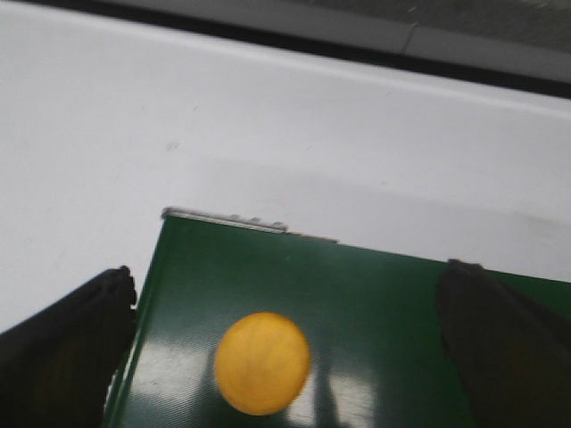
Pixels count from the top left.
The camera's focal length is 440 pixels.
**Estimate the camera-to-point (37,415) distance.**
6.8 cm

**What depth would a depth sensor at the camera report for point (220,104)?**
38.4 cm

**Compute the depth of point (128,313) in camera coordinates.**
9.9 cm

